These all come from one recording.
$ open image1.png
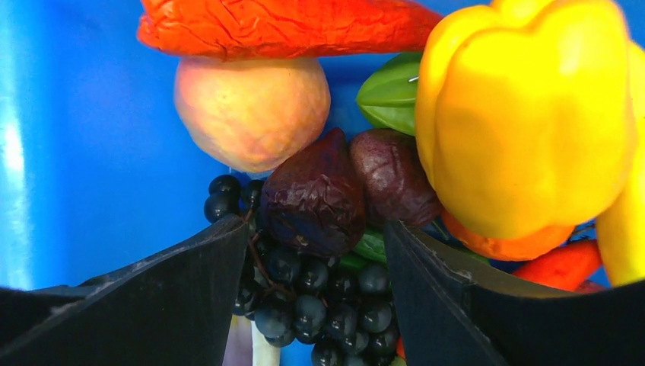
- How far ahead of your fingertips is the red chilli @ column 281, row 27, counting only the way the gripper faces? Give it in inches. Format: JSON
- {"answer_in": 1.2}
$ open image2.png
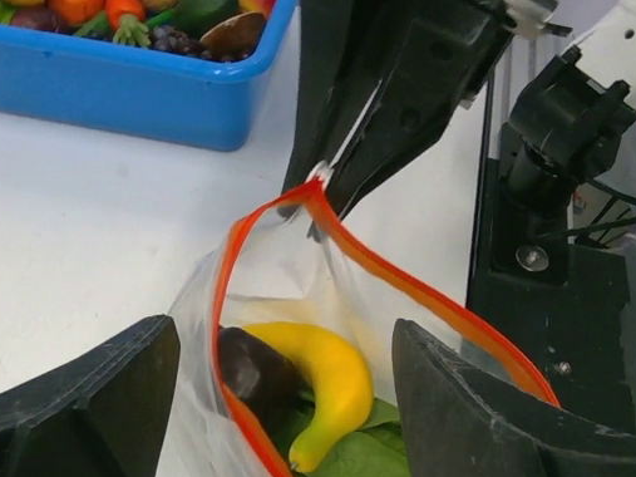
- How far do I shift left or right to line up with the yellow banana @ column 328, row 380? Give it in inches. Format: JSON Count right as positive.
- {"right_in": 0.7}
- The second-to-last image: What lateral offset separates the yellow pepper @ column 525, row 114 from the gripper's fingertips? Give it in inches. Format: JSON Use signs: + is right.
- {"right_in": 2.5}
